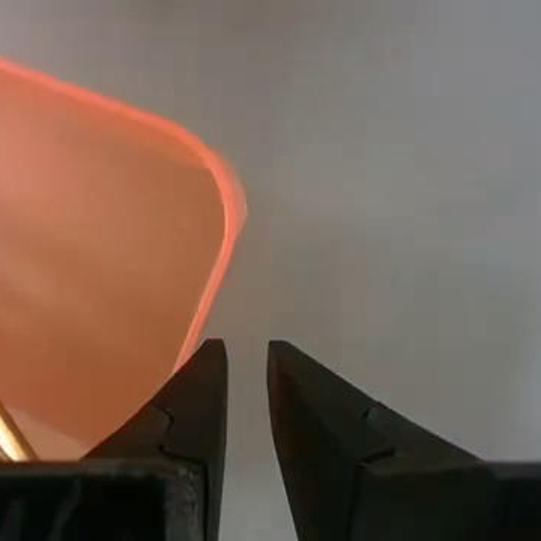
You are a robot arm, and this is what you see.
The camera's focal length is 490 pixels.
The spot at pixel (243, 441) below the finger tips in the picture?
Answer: Yes
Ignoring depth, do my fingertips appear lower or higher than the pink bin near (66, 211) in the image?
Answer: Lower
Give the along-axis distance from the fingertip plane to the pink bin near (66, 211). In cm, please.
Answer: Approximately 5.4cm
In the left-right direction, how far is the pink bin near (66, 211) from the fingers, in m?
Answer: 0.053m to the left
